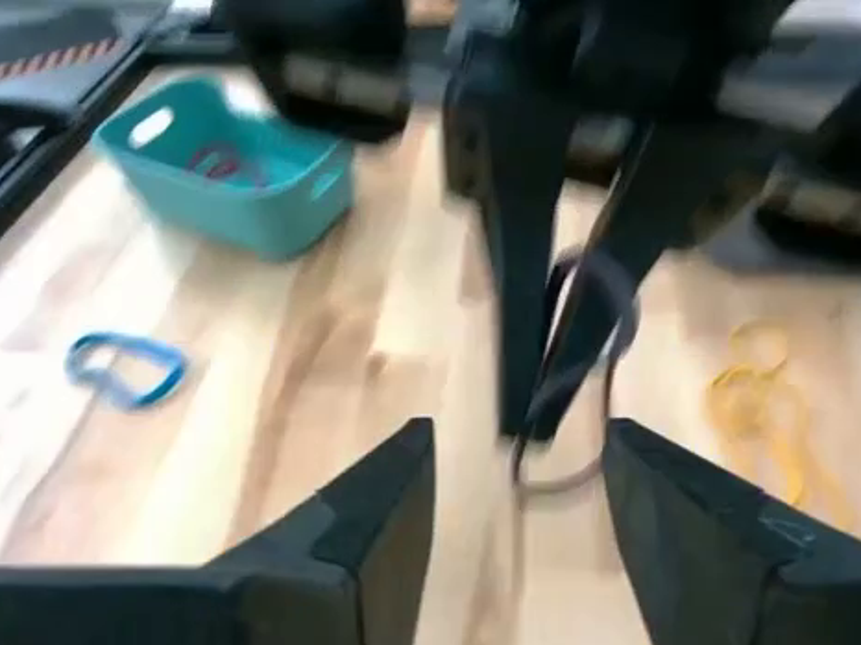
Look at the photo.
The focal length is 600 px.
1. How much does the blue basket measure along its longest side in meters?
roughly 0.16 m
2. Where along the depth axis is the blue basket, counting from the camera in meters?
roughly 0.34 m
